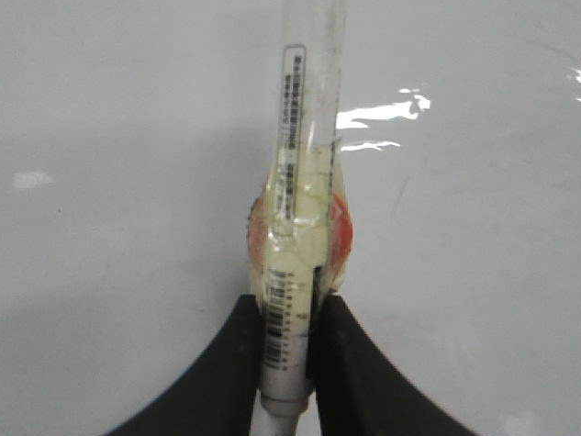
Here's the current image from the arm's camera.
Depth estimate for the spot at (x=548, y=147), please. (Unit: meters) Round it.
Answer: It's about 0.18 m away.
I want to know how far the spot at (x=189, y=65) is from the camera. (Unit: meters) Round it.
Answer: That's 0.17 m.
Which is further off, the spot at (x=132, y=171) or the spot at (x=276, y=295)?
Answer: the spot at (x=132, y=171)
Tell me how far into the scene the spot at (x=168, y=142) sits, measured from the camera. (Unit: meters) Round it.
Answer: Roughly 0.17 m from the viewpoint.
